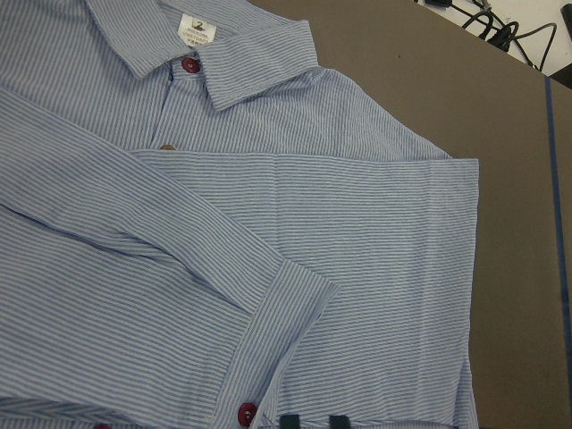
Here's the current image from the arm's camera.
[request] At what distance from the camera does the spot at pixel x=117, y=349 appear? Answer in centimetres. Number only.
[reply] 21.9
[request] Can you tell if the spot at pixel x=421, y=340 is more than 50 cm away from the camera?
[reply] no
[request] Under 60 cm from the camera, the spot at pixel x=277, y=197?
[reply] yes
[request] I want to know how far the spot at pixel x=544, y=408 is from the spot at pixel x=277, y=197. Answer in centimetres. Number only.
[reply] 29.8
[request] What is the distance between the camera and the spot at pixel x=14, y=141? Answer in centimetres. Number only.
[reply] 23.7
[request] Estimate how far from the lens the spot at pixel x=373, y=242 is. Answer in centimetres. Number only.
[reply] 31.9
